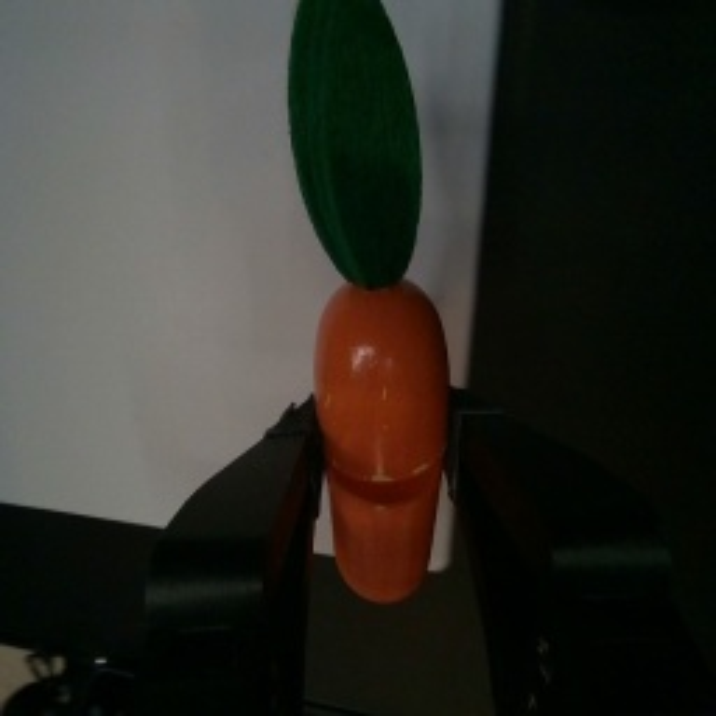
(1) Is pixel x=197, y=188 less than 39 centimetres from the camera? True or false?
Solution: true
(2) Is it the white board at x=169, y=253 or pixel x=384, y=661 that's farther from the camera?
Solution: pixel x=384, y=661
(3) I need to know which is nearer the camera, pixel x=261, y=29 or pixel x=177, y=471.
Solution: pixel x=261, y=29
